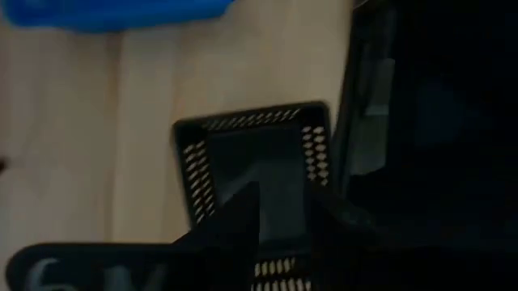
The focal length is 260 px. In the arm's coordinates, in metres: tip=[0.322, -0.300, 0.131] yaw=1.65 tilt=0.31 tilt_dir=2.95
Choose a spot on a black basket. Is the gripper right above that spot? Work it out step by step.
Black basket: at (263, 145)
Going straight down, the gripper lands at: (259, 160)
Offset right in the image ≈ 0.004 m
Offset up in the image ≈ 0.015 m
Image right, in the arm's axes = (cos(yaw), sin(yaw)) = (cos(1.65), sin(1.65)) = (-0.079, 0.997)
Image up, in the arm's axes = (-sin(yaw), cos(yaw)) = (-0.997, -0.079)
Move = offset right * image right + offset up * image up = 0.004 * (-0.079, 0.997) + 0.015 * (-0.997, -0.079) = (-0.015, 0.003) m
New position = tip + move = (0.322, -0.300) + (-0.015, 0.003) = (0.307, -0.297) m
Distance to move = sqrt((-0.015)^2 + 0.003^2) = 0.015 m
Lined up (within 0.02 m)? 0.015 < 0.02, so yes
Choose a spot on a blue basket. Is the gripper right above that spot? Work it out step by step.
Blue basket: at (85, 15)
Going straight down, the gripper lands at: (259, 160)
Offset right in the image ≈ -0.120 m
Offset up in the image ≈ 0.104 m
Image right, in the arm's axes = (cos(yaw), sin(yaw)) = (cos(1.65), sin(1.65)) = (-0.079, 0.997)
Image up, in the arm's axes = (-sin(yaw), cos(yaw)) = (-0.997, -0.079)
Move = offset right * image right + offset up * image up = -0.120 * (-0.079, 0.997) + 0.104 * (-0.997, -0.079) = (-0.094, -0.128) m
New position = tip + move = (0.322, -0.300) + (-0.094, -0.128) = (0.228, -0.428) m
Distance to move = sqrt((-0.094)^2 + (-0.128)^2) = 0.159 m
Lined up (within 0.02 m)? 0.159 >= 0.02, so no
